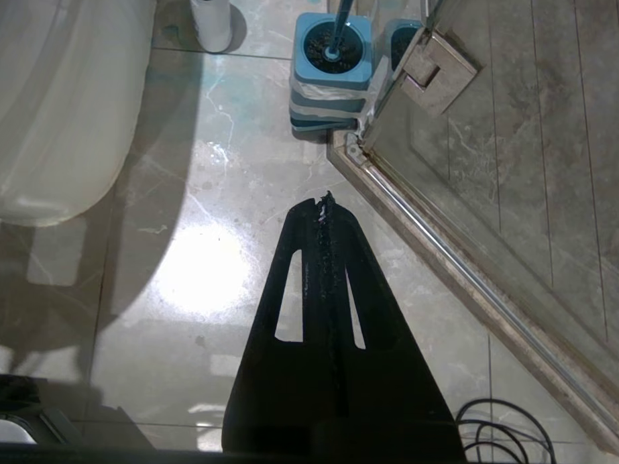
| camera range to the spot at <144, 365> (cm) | 60.1 |
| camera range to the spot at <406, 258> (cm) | 67.6 |
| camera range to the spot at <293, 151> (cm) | 70.0 |
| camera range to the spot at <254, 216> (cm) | 66.8 |
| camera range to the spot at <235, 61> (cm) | 72.9 |
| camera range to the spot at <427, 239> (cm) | 65.3 |
